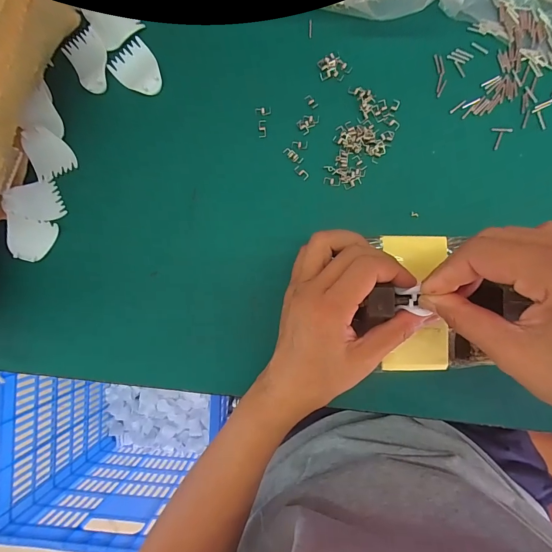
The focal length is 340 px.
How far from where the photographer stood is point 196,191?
1.019 ft

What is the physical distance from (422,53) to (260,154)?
15.9 centimetres

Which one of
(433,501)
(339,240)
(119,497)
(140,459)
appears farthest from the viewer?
(140,459)

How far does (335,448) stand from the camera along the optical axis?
350mm

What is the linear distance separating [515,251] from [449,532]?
21.4cm

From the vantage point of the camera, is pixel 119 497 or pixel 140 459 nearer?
pixel 119 497

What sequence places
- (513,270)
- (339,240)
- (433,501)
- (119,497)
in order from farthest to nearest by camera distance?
1. (119,497)
2. (433,501)
3. (339,240)
4. (513,270)

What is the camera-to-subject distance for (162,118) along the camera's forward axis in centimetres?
31.2

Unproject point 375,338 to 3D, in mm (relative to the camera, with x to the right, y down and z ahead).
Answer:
(69, 44, 234)

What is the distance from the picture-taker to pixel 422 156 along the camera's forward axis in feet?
0.930

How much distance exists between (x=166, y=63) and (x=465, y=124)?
0.268 metres

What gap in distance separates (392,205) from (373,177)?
0.029 metres

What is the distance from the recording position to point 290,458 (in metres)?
0.370

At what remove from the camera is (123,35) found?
306 mm

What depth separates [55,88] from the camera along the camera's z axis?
0.313 m

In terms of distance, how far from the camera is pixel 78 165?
317 millimetres

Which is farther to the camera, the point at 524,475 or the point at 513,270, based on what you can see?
the point at 524,475

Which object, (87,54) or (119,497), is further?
(119,497)

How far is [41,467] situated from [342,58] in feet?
3.241

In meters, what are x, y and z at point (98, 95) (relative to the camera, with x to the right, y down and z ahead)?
(-0.167, -0.169, 0.315)

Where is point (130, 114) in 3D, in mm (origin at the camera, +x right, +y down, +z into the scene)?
(-136, -151, 314)

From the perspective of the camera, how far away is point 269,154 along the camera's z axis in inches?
11.73

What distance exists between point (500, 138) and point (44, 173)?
40.4 cm
